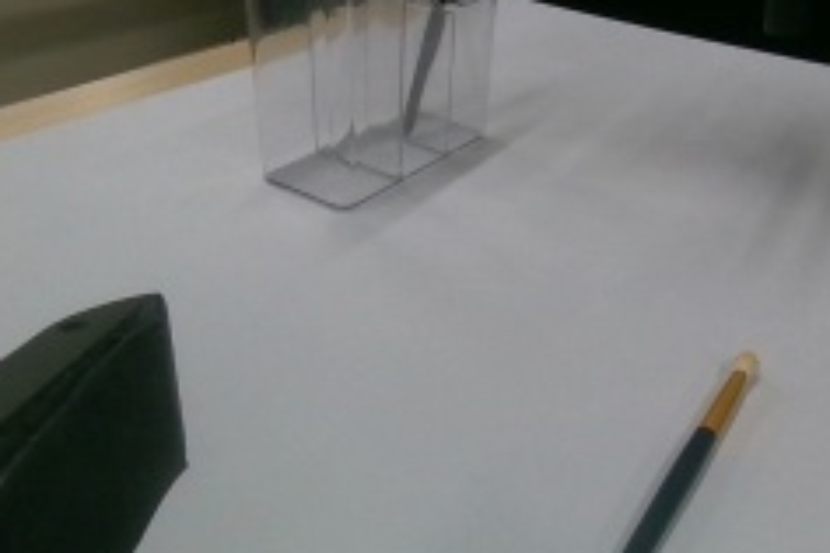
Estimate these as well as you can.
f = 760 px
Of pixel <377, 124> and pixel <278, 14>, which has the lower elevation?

It's pixel <377, 124>.

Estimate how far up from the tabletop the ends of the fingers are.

The drop is 11.5 cm.

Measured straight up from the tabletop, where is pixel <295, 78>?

It's 6.0 cm up.

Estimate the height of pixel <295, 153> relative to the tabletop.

It's 2.1 cm up.

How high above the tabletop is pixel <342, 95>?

It's 5.5 cm up.

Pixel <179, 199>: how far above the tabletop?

It's 0.0 cm up.

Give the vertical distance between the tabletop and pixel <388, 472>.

It's 0.0 cm up.

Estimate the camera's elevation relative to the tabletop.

It's 18.3 cm up.

